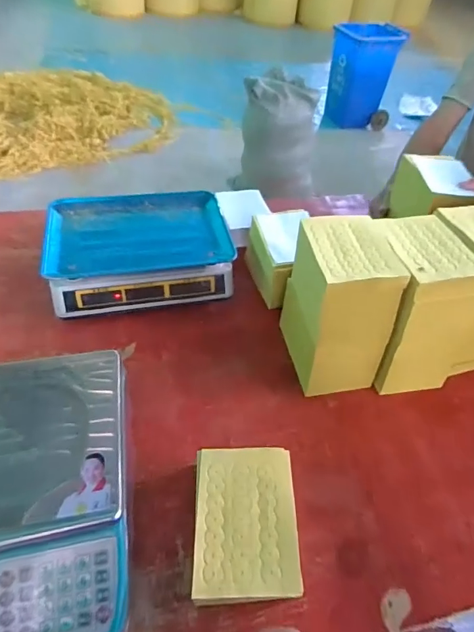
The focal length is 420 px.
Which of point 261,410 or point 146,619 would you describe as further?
point 261,410

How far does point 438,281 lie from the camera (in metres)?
0.552

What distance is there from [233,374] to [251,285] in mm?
207

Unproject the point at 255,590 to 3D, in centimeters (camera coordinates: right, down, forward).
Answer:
(2.1, 28.5, 47.0)

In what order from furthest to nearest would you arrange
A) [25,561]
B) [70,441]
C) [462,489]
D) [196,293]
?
[196,293] > [462,489] > [70,441] > [25,561]

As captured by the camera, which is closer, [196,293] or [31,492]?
[31,492]

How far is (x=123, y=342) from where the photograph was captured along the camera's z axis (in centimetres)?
74.8

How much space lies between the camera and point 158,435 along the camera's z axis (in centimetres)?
63.4

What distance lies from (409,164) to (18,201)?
219.3 cm

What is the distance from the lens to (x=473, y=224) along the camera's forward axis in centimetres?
65.9

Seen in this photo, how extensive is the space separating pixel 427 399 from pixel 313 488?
0.262 m

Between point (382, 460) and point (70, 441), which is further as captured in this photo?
point (382, 460)

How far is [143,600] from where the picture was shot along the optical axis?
51.0cm

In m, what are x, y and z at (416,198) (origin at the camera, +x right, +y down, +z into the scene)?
(0.393, -0.260, 0.888)

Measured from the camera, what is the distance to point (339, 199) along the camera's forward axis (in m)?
1.116

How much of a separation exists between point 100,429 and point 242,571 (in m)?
0.225

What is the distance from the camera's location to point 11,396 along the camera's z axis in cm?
55.5

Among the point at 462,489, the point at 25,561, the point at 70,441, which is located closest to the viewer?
the point at 25,561

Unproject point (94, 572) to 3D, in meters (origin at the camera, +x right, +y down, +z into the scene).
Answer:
(-0.146, 0.261, 0.468)

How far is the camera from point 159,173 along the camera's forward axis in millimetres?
2560

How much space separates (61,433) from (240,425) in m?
0.251

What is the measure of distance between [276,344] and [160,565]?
36.0 cm

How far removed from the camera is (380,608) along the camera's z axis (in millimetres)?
513
